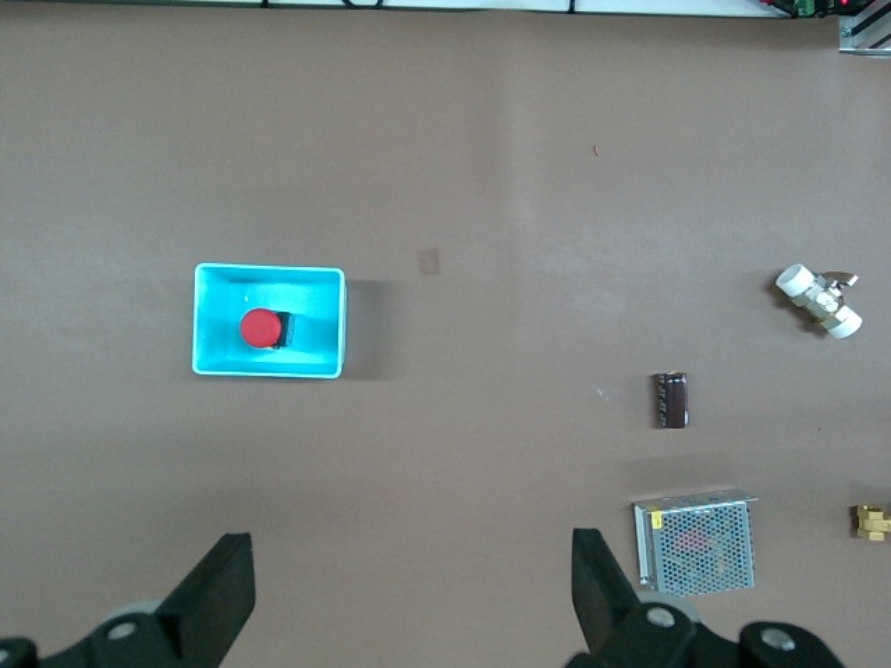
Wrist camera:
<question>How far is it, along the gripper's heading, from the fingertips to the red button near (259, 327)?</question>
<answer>It's 36.5 centimeters.</answer>
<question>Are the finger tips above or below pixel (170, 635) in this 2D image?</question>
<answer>The finger tips appear above pixel (170, 635) in the 2D image.</answer>
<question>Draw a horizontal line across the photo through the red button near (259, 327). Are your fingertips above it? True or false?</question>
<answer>False.</answer>
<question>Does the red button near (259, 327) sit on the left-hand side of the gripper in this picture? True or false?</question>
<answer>true</answer>
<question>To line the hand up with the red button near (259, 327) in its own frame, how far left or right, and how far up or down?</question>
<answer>It's 17.6 centimeters left and 4.2 centimeters up in the gripper's frame.</answer>
